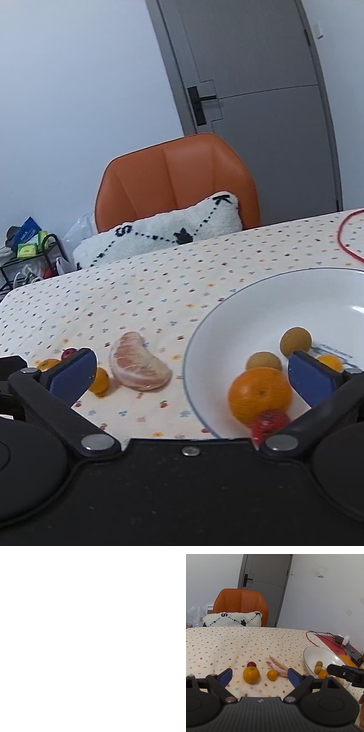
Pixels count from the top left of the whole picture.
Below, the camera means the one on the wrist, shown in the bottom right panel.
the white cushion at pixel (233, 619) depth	0.732 metres.
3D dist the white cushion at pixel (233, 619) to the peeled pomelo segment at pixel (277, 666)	0.589 metres.
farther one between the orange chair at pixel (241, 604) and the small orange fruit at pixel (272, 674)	The orange chair.
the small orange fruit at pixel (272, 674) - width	0.027 metres.
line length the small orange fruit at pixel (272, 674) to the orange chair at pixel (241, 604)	0.781 metres.
